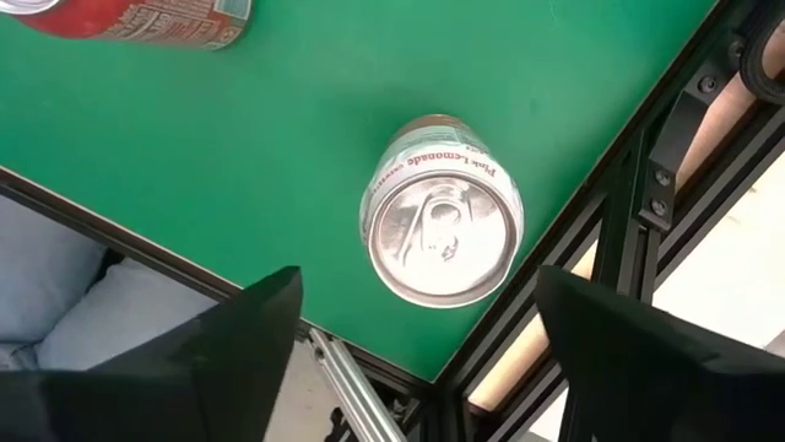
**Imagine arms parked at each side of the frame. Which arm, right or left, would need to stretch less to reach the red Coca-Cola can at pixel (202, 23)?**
Left

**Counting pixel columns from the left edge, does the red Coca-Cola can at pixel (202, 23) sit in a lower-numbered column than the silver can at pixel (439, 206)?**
Yes

